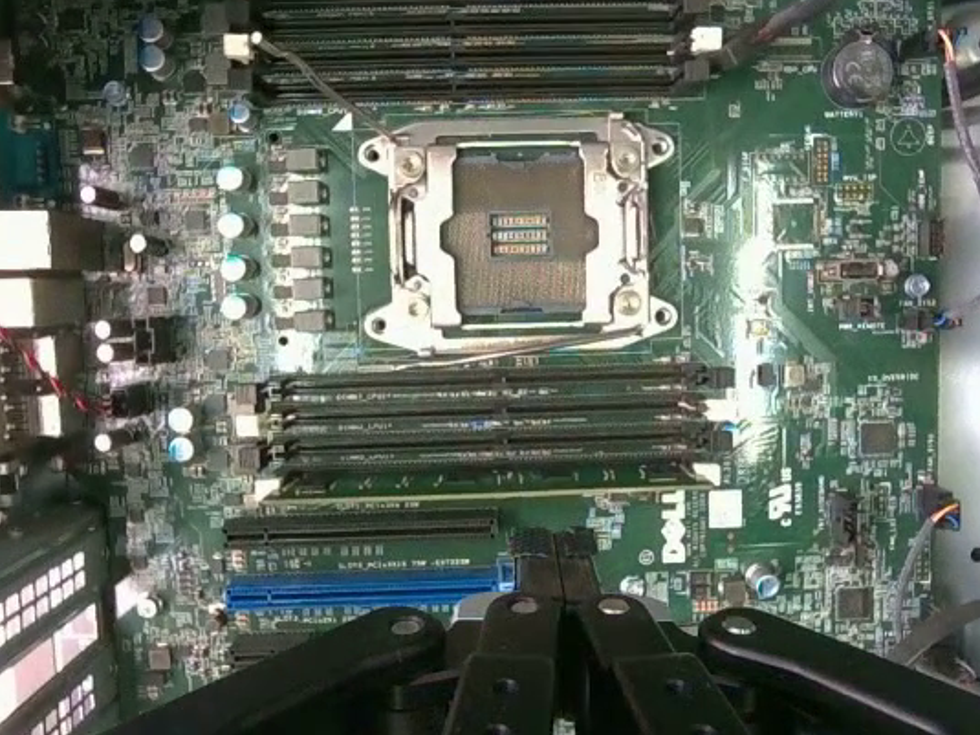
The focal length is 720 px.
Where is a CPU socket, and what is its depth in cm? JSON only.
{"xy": [517, 217], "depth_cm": 23.7}
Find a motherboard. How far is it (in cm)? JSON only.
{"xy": [596, 281], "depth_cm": 23.7}
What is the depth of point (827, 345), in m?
0.245
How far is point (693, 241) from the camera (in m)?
0.242
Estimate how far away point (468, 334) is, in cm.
24.0
